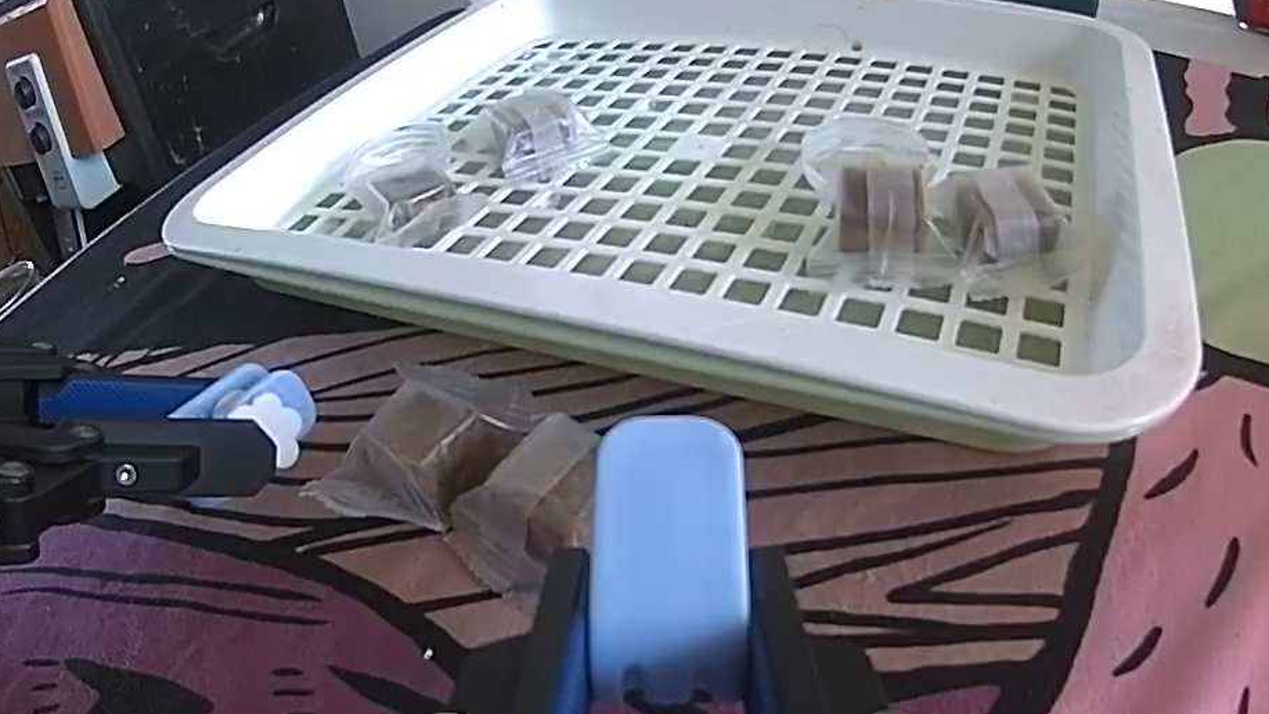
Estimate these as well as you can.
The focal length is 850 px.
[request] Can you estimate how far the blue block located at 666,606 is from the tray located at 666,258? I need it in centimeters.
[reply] 15.4 cm
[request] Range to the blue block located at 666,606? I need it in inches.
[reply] 4.0 in
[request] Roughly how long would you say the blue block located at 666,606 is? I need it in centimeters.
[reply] 3.9 cm
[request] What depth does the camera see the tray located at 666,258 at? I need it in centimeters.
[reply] 24.5 cm
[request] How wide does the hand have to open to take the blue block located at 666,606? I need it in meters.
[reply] 0.020 m
